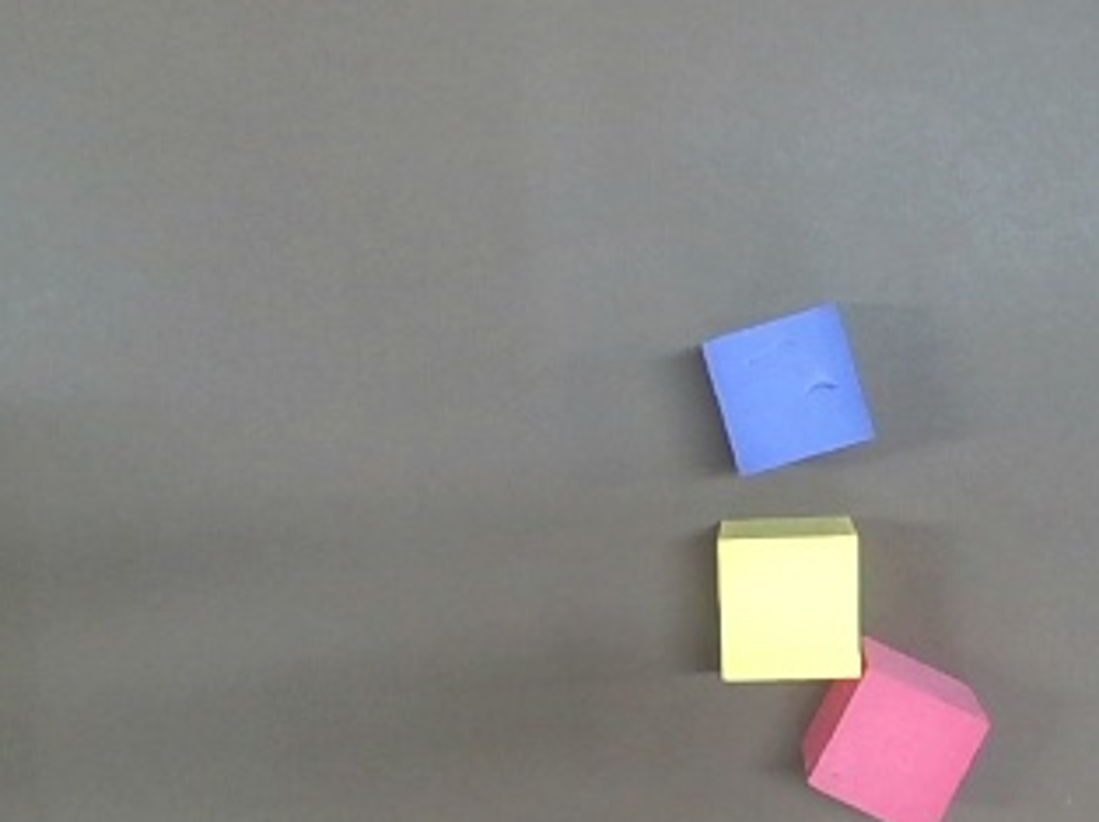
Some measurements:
Quick one: depth of the pink block at 890,746 (inches)?
23.1

need width of the yellow block at 782,568
I need it in inches.
2.2

Camera distance of the yellow block at 782,568 (inches)?
22.8

